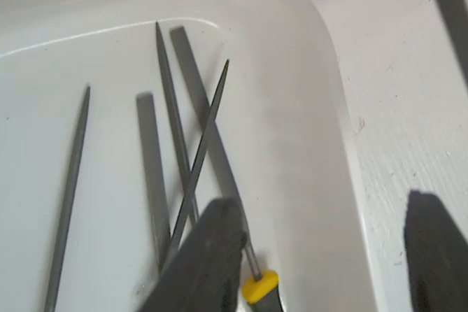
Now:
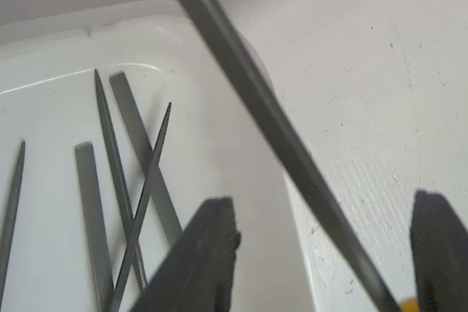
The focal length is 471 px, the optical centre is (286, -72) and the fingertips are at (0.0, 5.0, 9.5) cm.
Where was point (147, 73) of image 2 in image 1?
[206, 29]
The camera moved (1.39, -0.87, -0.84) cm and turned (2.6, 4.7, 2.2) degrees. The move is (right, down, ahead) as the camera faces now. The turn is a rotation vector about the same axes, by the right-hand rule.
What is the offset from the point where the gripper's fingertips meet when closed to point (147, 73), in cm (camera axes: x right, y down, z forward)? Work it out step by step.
Match in image 1: (206, 29)
Lens distortion: small
Without the rotation = (206, 29) rotated by (-2.6, -4.7, -2.2) degrees = (169, 57)
Shift in x = 169 - 147 = 22 px
Pixels from centre = 169 - 286 = -117 px
Depth = (focal length × move right - pixels from centre × move ahead) / shift = (471 × 1.39 - (-117) × (-0.84)) / 22 = (654.69 - 98.28) / 22 = 556.41 / 22 = 25.3 cm
Right of the camera ≈ -7.5 cm
Down from the camera ≈ 7.3 cm
From the fingertips = (right, down, depth) - fingertips = (-7.5, 7.3, 25.3) - (0.0, 5.0, 9.5) = (-7.5, 2.3, 15.8) cm
Between the fingers? no
